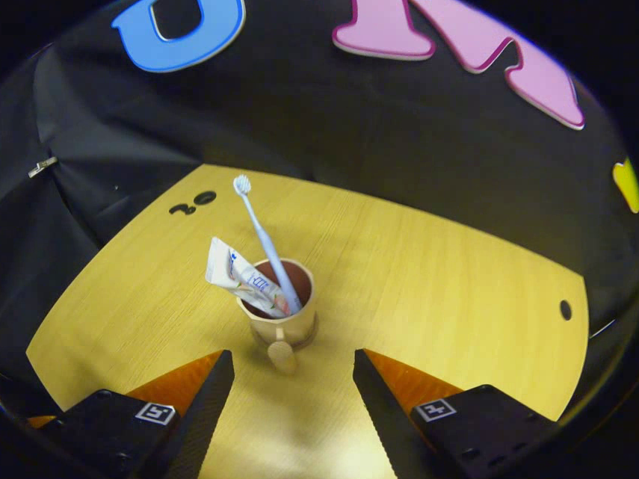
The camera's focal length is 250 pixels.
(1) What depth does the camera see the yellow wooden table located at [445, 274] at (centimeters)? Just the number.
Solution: 34.5
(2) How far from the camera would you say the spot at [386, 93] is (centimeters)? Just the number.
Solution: 25.1
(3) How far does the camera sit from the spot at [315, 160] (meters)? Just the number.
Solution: 0.428
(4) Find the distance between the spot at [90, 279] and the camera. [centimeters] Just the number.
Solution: 31.0
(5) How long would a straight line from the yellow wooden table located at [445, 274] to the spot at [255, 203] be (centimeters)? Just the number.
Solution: 38.0
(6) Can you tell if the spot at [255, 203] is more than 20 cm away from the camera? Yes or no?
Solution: Yes.
